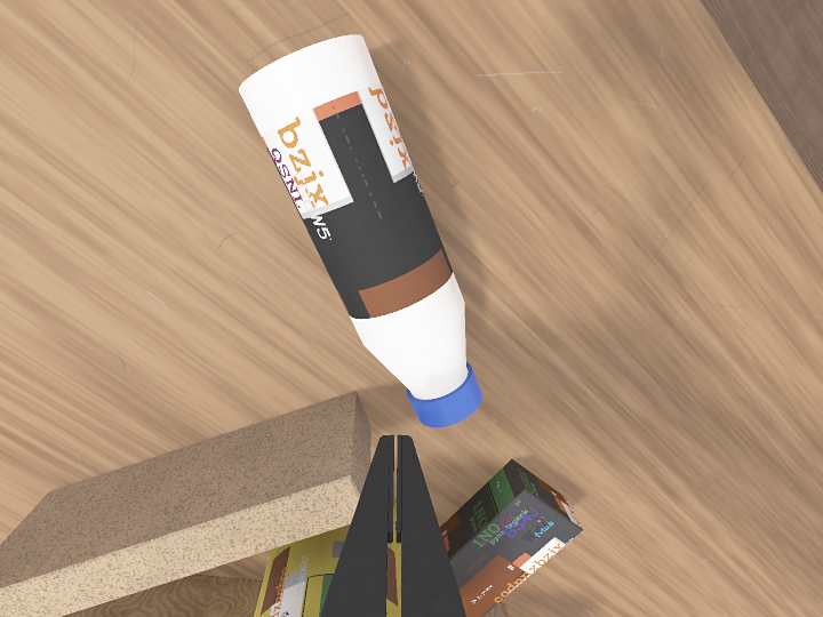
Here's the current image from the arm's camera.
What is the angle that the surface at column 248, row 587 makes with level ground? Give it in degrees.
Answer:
90°
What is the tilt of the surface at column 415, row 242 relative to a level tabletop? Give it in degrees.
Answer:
35°
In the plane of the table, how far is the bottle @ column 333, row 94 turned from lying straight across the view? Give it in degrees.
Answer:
68°
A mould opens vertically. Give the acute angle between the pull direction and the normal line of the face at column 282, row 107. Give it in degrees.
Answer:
24°
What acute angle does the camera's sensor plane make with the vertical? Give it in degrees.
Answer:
69°
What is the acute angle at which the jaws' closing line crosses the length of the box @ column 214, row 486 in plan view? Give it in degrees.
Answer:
19°
